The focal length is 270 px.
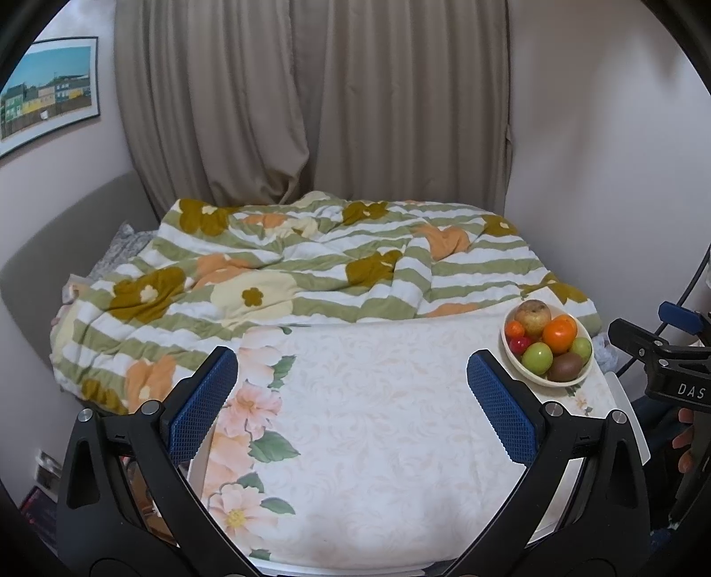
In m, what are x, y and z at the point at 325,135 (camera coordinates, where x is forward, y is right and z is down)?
(1.259, -0.144, -0.687)

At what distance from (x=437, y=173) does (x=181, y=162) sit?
57.21 inches

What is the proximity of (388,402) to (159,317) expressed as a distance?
802mm

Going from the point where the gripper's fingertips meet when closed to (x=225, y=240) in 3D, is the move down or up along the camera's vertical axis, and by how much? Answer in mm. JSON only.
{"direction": "up", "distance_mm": 154}

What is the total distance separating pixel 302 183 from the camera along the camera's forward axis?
55.53 inches

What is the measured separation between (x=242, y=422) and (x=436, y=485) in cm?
27.4

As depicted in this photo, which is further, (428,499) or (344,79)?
(344,79)

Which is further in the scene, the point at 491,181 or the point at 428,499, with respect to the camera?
the point at 491,181

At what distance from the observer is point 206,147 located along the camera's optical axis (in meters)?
1.151

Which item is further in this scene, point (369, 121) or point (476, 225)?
point (369, 121)

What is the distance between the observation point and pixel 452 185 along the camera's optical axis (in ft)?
4.877

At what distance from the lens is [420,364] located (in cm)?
40.6

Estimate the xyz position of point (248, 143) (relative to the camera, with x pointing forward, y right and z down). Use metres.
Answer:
(1.206, -0.534, -0.649)

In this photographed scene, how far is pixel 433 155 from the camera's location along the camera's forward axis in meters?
1.363

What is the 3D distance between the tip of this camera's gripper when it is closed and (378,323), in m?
0.368

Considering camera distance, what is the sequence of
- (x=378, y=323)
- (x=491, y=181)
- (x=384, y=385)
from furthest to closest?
1. (x=491, y=181)
2. (x=378, y=323)
3. (x=384, y=385)

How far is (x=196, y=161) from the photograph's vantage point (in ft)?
4.011

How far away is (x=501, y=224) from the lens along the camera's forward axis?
115.0cm

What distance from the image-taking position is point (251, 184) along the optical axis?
130.6cm

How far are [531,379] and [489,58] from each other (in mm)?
1507

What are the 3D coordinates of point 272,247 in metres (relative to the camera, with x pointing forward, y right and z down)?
(1.006, -0.309, -0.091)

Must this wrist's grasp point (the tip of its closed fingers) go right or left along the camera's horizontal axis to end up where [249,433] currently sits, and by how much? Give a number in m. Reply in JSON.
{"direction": "left", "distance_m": 0.144}

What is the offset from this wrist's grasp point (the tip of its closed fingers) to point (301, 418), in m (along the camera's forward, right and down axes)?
(0.205, -0.072, 0.170)

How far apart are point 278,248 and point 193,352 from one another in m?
0.508

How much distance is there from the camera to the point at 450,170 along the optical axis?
55.57 inches

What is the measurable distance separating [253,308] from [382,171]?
104.0cm

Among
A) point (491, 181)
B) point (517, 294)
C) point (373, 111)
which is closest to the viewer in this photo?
point (517, 294)
